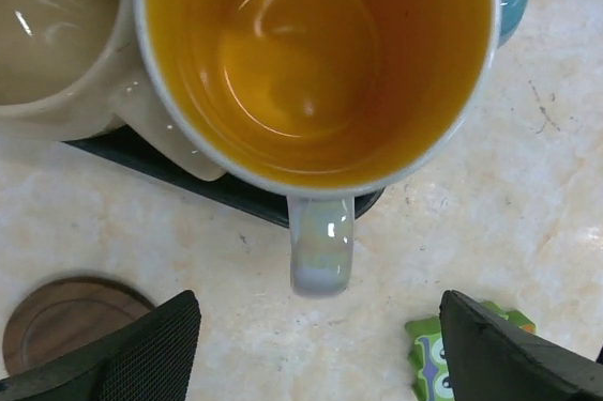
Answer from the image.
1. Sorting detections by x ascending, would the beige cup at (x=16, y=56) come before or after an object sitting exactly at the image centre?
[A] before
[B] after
[A]
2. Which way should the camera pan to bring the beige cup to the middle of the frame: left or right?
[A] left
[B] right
[A]
